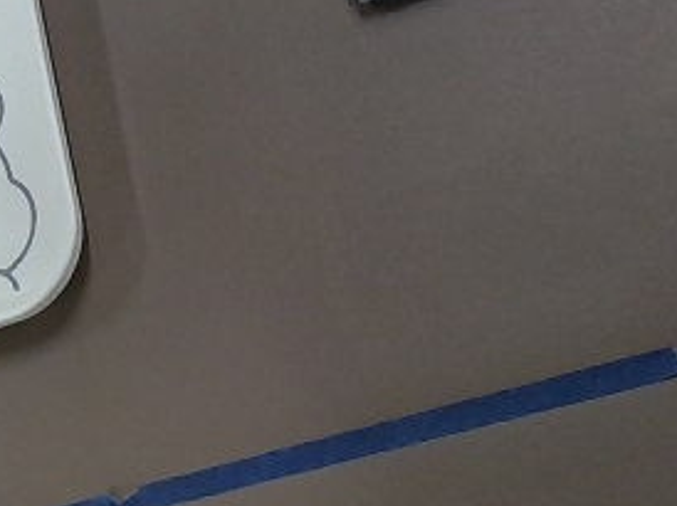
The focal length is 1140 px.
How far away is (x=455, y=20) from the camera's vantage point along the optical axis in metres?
0.402

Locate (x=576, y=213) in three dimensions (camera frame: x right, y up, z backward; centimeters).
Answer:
(7.6, 1.2, -37.7)

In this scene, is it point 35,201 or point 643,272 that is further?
point 35,201

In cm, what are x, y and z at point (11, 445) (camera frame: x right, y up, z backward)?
(-12.1, -7.1, -41.2)

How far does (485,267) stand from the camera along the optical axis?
38.1 cm

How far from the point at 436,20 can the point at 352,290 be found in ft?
0.315

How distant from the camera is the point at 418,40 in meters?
0.404

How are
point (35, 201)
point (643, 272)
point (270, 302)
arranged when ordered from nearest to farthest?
point (643, 272)
point (270, 302)
point (35, 201)

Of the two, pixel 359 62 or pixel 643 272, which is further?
pixel 359 62

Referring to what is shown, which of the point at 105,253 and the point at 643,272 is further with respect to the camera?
the point at 105,253

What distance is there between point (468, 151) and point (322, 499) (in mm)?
126

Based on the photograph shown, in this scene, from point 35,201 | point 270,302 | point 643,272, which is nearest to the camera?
point 643,272

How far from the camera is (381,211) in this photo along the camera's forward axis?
394 mm

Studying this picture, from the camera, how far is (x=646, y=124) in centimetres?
37.7

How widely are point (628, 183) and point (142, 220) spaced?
6.64 inches

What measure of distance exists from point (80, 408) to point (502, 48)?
193mm

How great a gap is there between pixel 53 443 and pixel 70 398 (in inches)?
0.69

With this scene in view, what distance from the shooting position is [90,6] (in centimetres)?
44.2

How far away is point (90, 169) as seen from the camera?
42.7 centimetres

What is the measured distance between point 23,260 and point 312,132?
11.8 centimetres

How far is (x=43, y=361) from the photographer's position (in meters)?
0.415

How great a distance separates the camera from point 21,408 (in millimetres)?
414

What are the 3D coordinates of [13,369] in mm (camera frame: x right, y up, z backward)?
(-121, -43, -418)
